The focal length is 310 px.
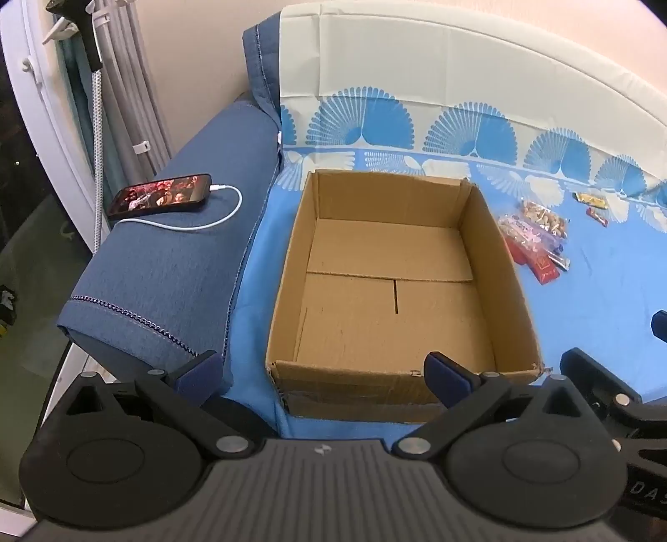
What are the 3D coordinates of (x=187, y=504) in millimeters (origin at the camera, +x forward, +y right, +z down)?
(39, -24, 39)

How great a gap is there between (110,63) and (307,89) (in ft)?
1.67

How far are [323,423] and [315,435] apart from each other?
0.02 metres

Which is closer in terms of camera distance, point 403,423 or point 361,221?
point 403,423

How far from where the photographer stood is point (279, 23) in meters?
0.54

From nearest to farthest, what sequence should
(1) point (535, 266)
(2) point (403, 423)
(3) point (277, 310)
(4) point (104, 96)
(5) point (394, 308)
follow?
(3) point (277, 310)
(2) point (403, 423)
(5) point (394, 308)
(1) point (535, 266)
(4) point (104, 96)

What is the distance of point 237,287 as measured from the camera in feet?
1.55

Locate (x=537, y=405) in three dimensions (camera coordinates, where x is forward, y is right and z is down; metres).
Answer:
(0.067, 0.060, 0.036)

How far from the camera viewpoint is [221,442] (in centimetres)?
5.9

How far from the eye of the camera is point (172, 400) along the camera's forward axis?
7.5 centimetres

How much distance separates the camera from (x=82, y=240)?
906mm

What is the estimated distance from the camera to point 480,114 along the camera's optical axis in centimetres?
63.0

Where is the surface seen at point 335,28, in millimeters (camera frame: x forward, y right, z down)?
(542, 24, -573)

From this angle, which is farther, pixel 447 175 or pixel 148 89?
pixel 148 89

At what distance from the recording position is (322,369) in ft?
0.87

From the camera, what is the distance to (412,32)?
0.53 metres

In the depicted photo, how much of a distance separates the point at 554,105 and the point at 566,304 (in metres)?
0.56

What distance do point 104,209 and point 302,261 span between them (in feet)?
2.40

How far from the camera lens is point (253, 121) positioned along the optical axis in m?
0.62

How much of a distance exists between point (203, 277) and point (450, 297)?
0.34 m

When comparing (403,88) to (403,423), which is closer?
(403,423)

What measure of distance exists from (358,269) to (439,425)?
0.41 metres

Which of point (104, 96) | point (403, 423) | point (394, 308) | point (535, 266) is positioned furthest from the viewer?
point (104, 96)
